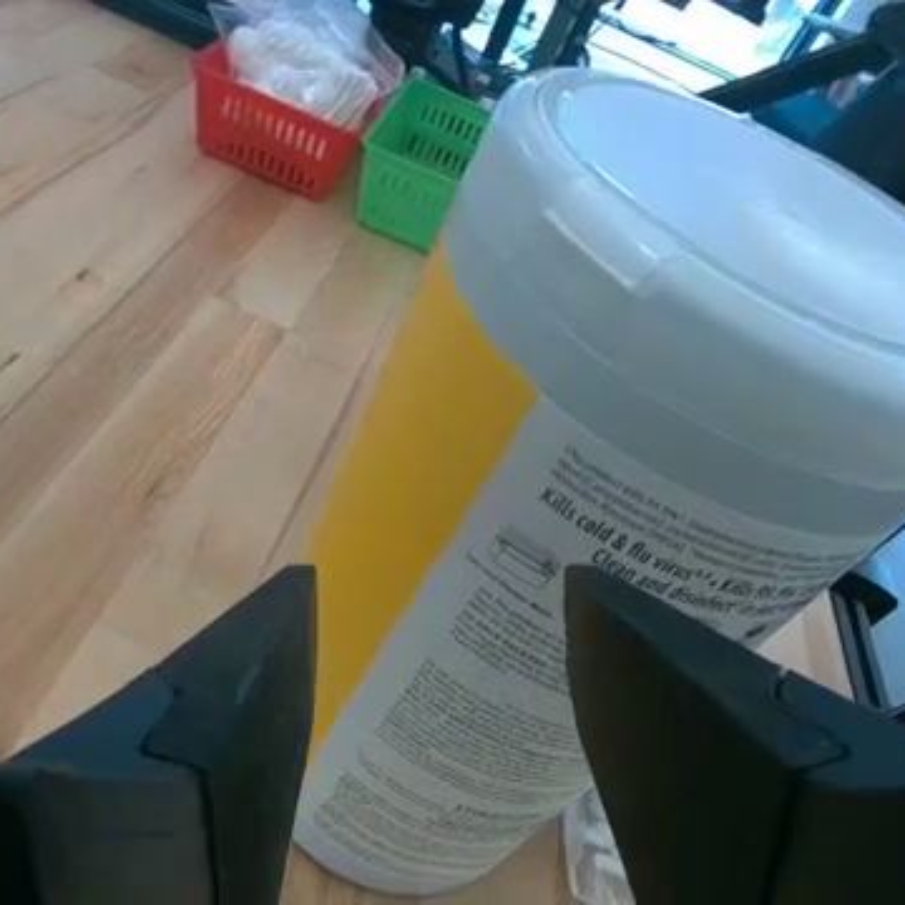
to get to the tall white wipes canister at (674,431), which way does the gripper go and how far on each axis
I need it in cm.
About 3.4 cm right, 1.8 cm up and 2.0 cm forward.
